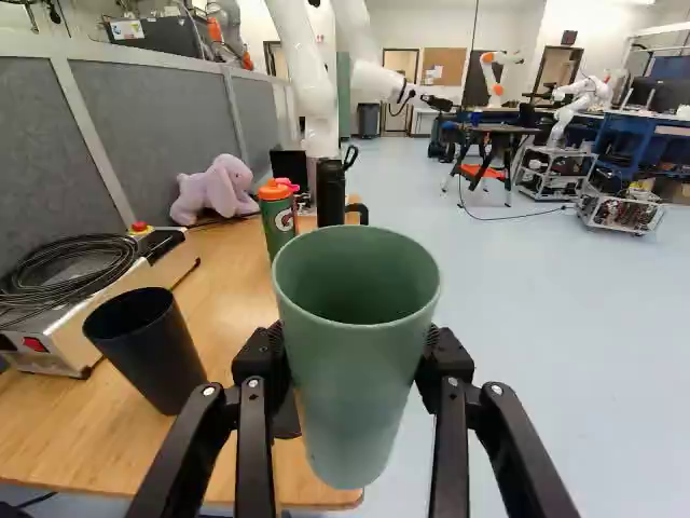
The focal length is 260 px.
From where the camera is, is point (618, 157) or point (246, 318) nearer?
point (246, 318)

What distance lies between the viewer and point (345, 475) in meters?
0.166

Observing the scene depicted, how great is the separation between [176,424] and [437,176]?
14.973 ft

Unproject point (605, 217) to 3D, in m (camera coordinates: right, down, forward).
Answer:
(2.357, -0.487, 2.392)

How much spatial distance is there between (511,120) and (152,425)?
621.7cm

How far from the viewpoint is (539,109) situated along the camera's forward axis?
4.588m

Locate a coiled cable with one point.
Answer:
(60, 284)

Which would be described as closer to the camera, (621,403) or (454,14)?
(621,403)

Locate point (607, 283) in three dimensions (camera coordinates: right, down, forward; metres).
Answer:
(1.767, 0.099, 1.779)

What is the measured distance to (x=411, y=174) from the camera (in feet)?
14.044

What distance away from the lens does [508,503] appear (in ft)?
0.314

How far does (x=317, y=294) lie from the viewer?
0.539 ft

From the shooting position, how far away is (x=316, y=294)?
16.4 centimetres

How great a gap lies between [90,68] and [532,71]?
8794 mm

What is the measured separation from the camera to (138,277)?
1.599 ft

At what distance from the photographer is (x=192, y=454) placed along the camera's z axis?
0.308ft

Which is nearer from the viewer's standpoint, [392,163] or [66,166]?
[66,166]

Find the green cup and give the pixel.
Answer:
(353, 378)

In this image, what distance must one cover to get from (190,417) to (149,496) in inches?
1.17
